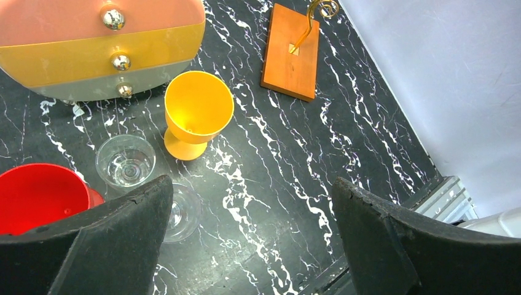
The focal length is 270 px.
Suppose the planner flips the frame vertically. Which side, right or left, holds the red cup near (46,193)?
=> left
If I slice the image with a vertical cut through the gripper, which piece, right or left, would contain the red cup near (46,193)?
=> left
